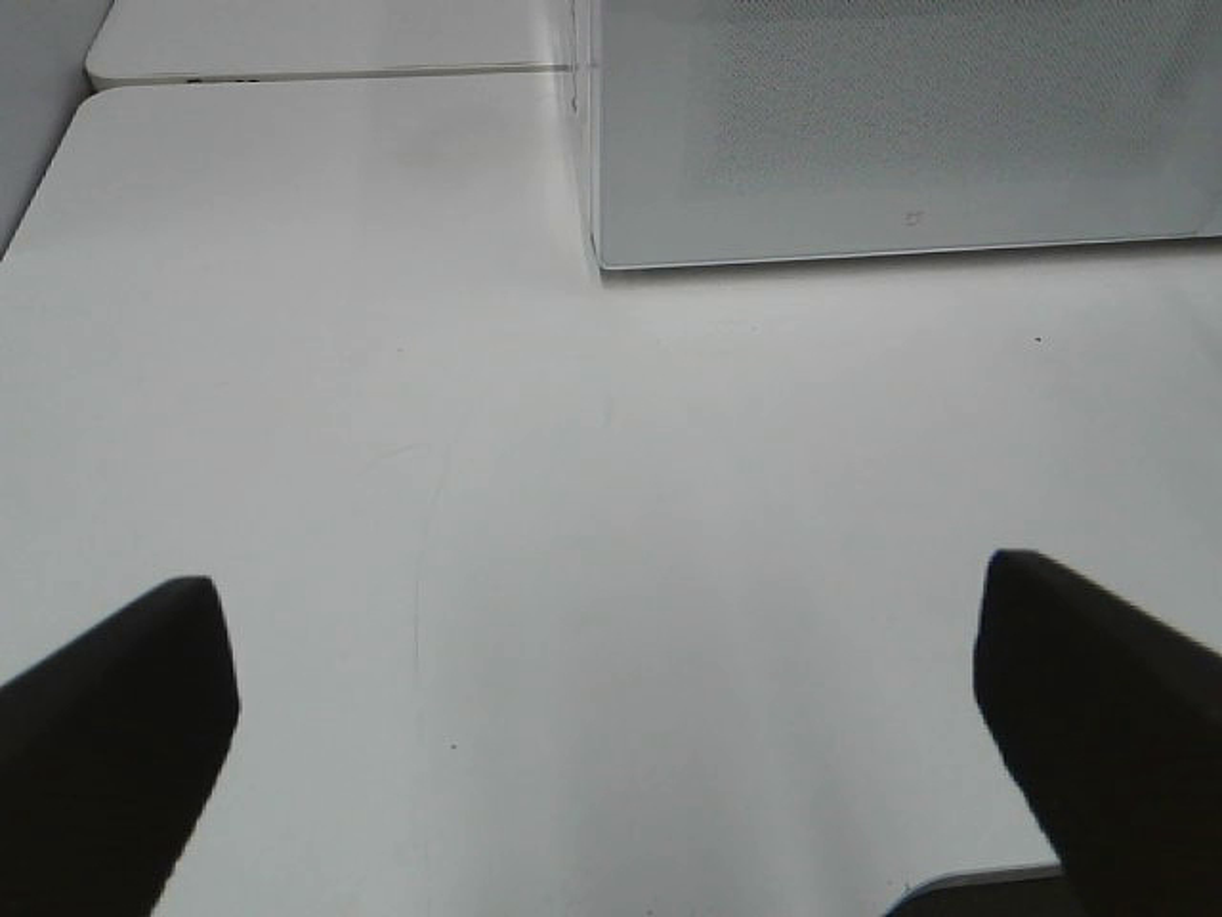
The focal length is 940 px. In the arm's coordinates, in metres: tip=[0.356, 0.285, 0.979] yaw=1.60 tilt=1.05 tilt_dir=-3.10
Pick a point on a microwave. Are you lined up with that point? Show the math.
Microwave: pixel (753, 128)
Where the gripper would land if lowered vertically: below the picture
Error right in the picture ≈ 0.072 m
Error up in the picture ≈ 0.357 m
Picture right, in the arm's axes = (cos(yaw), sin(yaw)) = (cos(1.60), sin(1.60)) = (-0.029, 1.000)
Picture up, in the arm's axes = (-sin(yaw), cos(yaw)) = (-1.000, -0.029)
Move = error right · picture right + error up · picture up = 0.072 · (-0.029, 1.000) + 0.357 · (-1.000, -0.029) = (-0.359, 0.062) m
New position = tip + move = (0.356, 0.285) + (-0.359, 0.062) = (-0.003, 0.347) m
Distance to move = √((-0.359)² + 0.062²) = 0.364 m
Lined up (within 0.02 m)? 0.364 ≥ 0.02, so no
